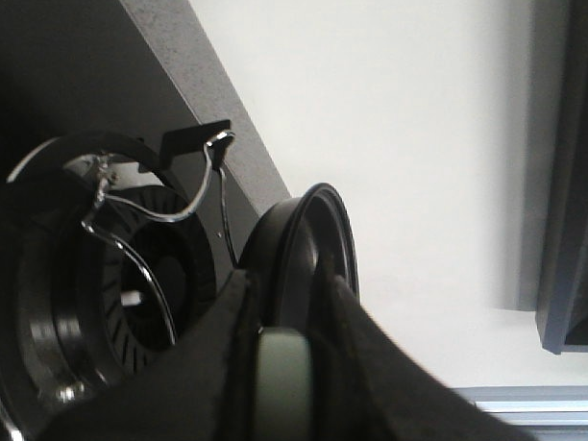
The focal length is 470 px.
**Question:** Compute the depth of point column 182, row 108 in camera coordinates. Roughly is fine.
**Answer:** Roughly 37 cm

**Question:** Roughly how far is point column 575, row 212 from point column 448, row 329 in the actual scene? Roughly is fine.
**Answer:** Roughly 48 cm

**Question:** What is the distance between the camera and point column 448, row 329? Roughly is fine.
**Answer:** Roughly 91 cm

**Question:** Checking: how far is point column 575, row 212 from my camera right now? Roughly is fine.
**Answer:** Roughly 49 cm

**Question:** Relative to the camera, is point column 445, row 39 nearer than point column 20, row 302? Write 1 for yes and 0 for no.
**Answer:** 0

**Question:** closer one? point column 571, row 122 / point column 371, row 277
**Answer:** Point column 571, row 122

